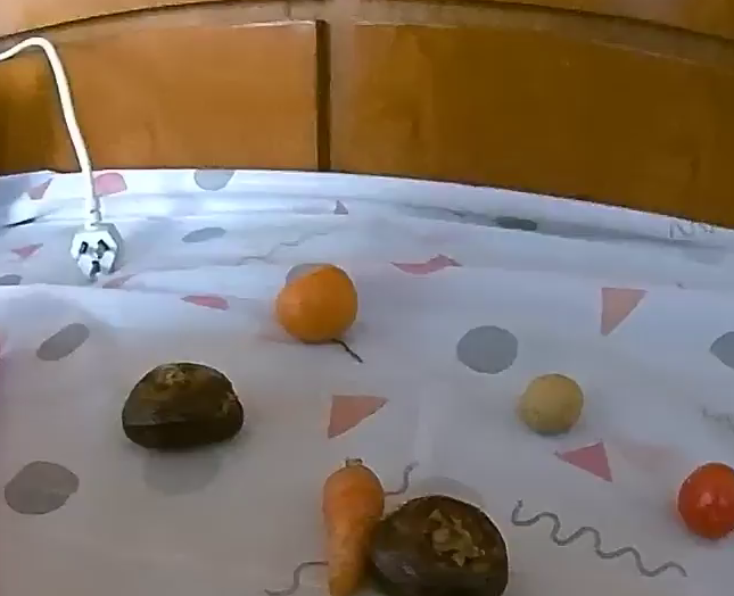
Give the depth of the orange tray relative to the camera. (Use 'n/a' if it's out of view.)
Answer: n/a
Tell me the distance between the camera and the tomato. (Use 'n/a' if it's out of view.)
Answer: 222 mm.
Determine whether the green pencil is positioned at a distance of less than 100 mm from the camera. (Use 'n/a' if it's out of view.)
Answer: n/a
